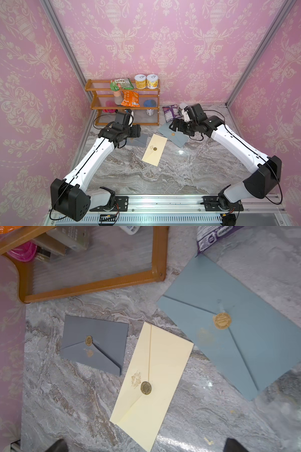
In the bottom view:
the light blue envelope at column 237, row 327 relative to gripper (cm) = right: 14, up: 0, forward: 19
